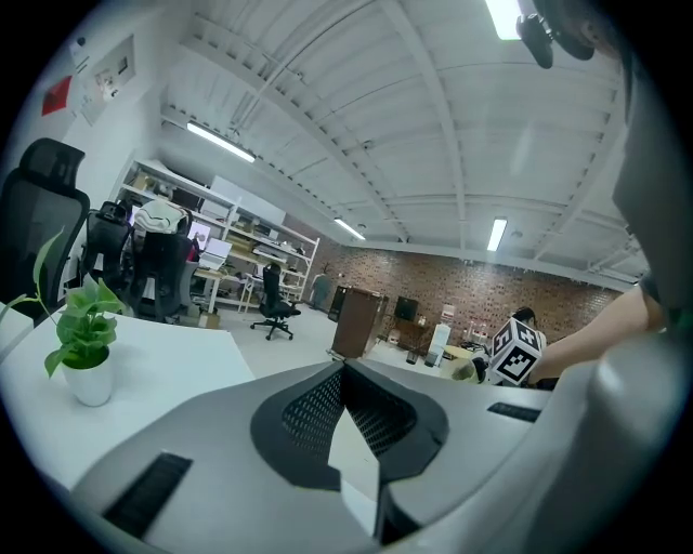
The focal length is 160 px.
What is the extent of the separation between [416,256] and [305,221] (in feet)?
10.208

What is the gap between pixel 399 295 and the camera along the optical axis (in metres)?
4.141

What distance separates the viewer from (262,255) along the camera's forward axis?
9.563ft

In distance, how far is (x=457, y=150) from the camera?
1276 mm

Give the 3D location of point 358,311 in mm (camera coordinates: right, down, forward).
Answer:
(160, 441, 1991)

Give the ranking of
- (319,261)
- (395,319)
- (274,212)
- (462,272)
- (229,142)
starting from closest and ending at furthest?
(229,142) → (462,272) → (395,319) → (274,212) → (319,261)

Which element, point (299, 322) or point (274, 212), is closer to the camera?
point (299, 322)

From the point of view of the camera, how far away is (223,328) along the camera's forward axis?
189.1 centimetres

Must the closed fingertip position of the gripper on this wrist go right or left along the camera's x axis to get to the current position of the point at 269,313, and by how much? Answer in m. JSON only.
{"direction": "left", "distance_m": 1.097}

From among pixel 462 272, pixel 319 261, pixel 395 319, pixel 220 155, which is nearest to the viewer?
pixel 220 155

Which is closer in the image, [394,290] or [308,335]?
[308,335]

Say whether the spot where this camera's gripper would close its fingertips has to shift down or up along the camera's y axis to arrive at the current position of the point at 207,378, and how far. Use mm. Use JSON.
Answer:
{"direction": "down", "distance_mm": 184}

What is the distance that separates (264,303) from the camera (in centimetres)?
221.7

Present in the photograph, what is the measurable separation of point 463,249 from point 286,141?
423.1 cm

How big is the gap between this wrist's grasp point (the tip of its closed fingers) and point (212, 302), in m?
2.175

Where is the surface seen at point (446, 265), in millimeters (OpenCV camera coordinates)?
(2452, -241, 3623)

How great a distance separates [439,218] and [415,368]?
9.685ft

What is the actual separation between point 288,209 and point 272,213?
5.527 ft

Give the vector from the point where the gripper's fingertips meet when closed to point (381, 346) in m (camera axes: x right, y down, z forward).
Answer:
(0.792, 1.549, 3.346)

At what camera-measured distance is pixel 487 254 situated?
3038mm

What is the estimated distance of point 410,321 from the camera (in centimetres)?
360.5

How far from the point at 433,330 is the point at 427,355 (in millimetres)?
637

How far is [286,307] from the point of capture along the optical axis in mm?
2351

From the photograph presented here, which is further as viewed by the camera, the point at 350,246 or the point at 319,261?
the point at 319,261

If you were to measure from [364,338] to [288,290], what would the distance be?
1943mm

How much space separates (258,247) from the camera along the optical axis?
2958 mm

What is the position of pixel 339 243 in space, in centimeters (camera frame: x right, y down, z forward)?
(-23.6, -114.7, 586.5)
